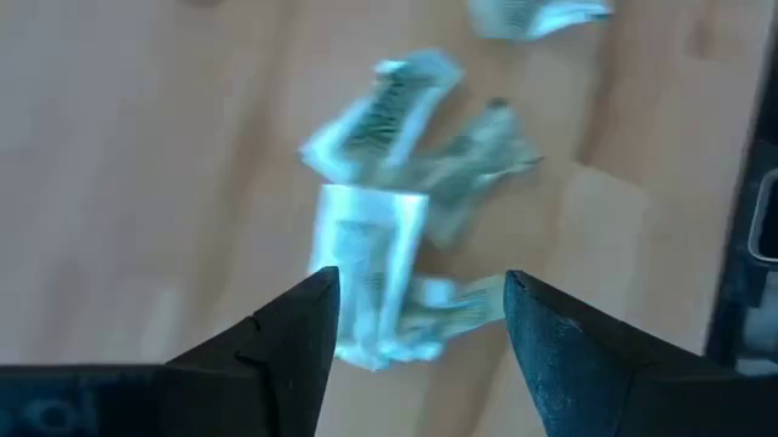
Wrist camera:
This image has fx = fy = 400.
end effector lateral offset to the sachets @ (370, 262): left: 1.8 cm
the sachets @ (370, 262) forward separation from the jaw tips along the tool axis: 3.1 cm
